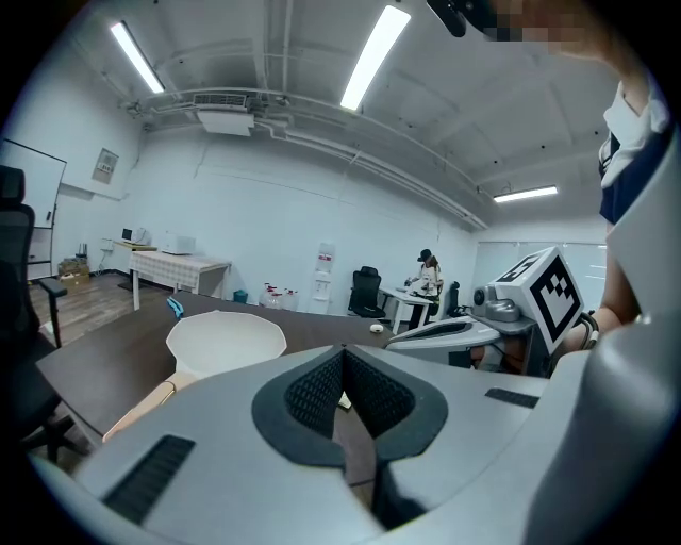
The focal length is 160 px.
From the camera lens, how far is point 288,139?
2118 millimetres

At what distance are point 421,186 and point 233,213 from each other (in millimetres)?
3627

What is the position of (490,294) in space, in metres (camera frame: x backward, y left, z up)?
(-0.135, -0.159, -0.027)

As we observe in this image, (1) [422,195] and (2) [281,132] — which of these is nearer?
(2) [281,132]

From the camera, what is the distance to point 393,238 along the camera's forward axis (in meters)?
3.336

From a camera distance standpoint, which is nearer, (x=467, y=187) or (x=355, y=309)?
(x=355, y=309)

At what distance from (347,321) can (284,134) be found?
2.908m

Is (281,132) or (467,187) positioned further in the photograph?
(467,187)

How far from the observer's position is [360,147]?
8.530 feet

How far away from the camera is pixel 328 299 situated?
2.699m

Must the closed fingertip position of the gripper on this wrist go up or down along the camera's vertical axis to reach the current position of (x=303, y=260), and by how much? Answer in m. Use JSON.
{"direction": "up", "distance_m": 0.207}

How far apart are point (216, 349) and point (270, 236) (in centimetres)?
245.5

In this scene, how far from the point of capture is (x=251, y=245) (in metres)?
2.456

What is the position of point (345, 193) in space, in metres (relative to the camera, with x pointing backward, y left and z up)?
(-2.947, -0.070, 1.472)

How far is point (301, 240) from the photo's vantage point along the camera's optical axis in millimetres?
2718

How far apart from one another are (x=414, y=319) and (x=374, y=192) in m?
2.664

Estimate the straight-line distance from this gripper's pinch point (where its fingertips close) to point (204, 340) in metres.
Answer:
0.487

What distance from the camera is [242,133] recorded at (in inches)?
79.70

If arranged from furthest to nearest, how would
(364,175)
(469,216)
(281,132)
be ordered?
(469,216)
(364,175)
(281,132)

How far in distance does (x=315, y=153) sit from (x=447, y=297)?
15.773 feet

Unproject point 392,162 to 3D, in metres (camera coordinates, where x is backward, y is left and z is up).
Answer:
(-2.823, -1.016, 2.157)

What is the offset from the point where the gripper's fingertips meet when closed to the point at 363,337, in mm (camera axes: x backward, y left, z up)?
(-630, -97, -280)

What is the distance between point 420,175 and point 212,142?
4329 millimetres

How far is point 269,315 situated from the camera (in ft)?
2.452

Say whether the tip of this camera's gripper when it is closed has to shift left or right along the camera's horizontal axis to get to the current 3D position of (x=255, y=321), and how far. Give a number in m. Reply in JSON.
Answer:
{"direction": "left", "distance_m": 0.302}

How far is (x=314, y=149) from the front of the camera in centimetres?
268.0

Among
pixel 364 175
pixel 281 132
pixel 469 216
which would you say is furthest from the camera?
pixel 469 216
